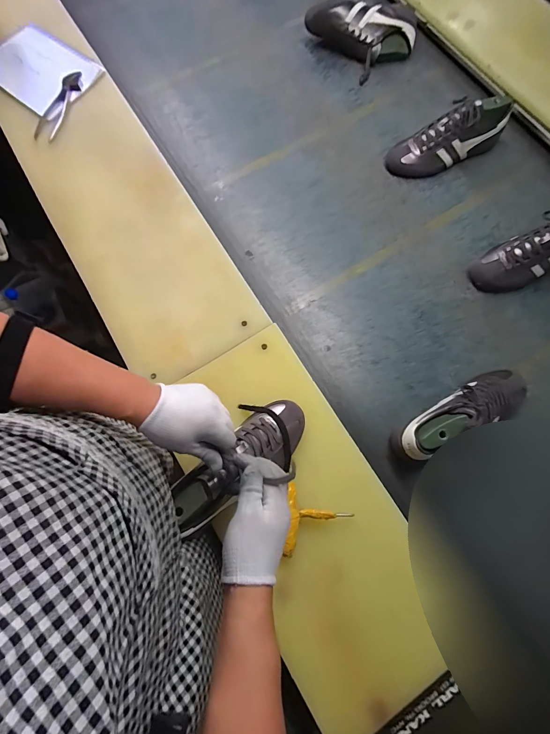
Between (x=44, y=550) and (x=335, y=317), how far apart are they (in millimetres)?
589

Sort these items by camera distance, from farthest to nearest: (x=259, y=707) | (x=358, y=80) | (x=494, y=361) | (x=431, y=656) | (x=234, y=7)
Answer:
1. (x=234, y=7)
2. (x=358, y=80)
3. (x=494, y=361)
4. (x=431, y=656)
5. (x=259, y=707)

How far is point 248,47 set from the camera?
921 millimetres

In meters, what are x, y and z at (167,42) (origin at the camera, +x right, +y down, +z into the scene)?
(-0.320, -0.970, 1.007)

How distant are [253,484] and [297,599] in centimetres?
28.4

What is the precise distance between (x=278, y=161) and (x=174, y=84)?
1.271 feet

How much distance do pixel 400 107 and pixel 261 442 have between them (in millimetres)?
926

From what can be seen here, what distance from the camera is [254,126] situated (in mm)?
821

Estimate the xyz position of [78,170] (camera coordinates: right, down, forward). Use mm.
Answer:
(-444, -443, 761)

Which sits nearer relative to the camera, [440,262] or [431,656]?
[431,656]

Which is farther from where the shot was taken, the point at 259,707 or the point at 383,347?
the point at 383,347

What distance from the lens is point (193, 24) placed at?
38.48 inches

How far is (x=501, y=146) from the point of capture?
0.807 metres

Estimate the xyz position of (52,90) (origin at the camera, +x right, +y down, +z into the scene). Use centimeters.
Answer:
(-52.6, -65.4, 79.7)

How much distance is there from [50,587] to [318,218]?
0.769 m

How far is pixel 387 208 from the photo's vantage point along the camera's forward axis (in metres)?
0.772

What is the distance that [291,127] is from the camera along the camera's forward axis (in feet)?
2.696

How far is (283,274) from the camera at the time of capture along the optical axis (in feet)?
2.374

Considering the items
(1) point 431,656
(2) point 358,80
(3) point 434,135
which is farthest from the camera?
(2) point 358,80

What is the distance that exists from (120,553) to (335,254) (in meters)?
0.664

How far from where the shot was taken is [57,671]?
182 mm

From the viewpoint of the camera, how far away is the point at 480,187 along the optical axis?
790 mm

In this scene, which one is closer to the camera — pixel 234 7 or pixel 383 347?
pixel 383 347
